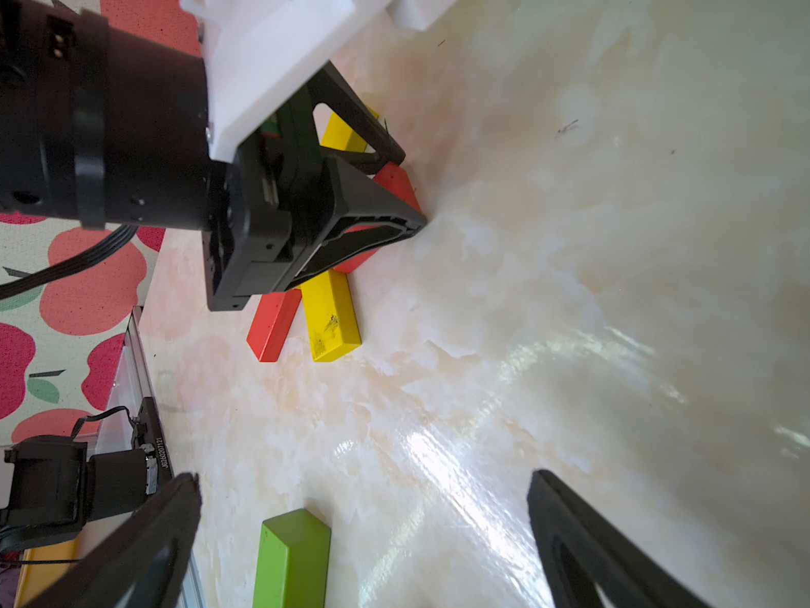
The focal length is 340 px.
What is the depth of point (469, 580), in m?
0.14
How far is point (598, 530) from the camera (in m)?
0.07
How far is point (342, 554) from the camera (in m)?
0.19
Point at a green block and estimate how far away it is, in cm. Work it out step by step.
Position in the image: (294, 545)
Endpoints: (258, 559), (327, 566)
Size in the image = sqrt((327 - 258)**2 + (566 - 559)**2) = 69 px
True size ~ 3.9 cm
Distance = focal length * true size / size in the image = 340 * 3.9 / 69 = 19.2 cm
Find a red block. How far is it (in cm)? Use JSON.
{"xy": [280, 304], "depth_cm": 24.6}
